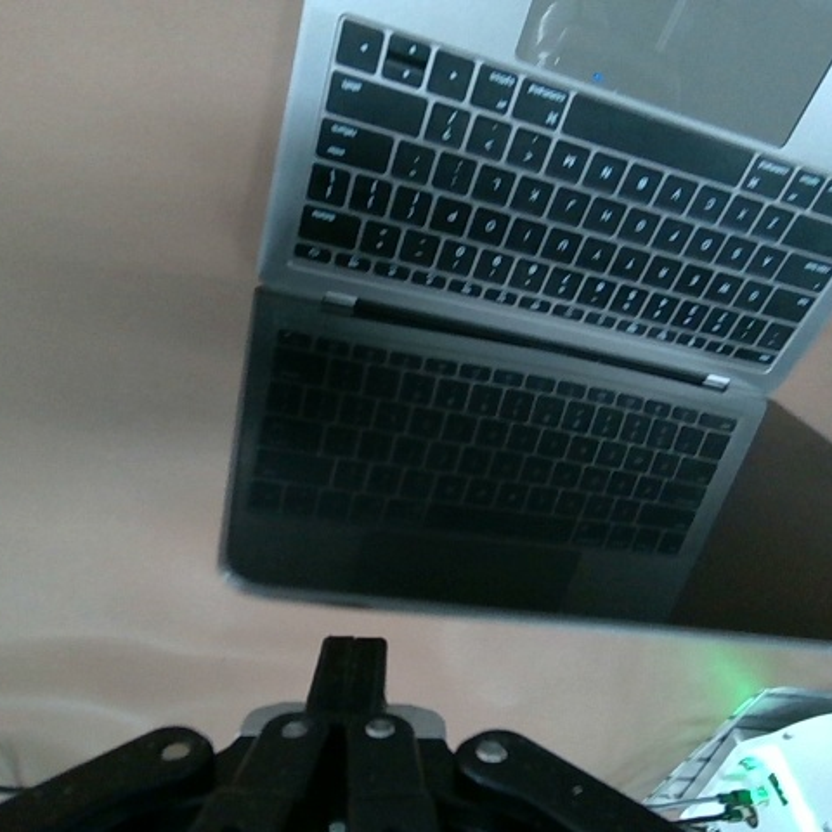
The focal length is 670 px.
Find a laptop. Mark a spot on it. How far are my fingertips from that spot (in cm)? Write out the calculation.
Where the fingertips would meet: pixel (353, 677), depth ≈ 16.4 cm
Laptop: pixel (565, 229), depth ≈ 31.6 cm
Ahead = object depth - fingertip depth = 31.6 - 16.4 = 15.2 cm
Right of the fingertips ≈ 9.1 cm
Down from the fingertips ≈ -15.4 cm
Total distance = sqrt(ahead^2 + right^2 + down^2) = sqrt(15.2^2 + 9.1^2 + (-15.4)^2) = 23.5 cm
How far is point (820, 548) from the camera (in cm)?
23.7
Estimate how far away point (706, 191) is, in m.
0.312
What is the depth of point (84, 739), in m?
0.524
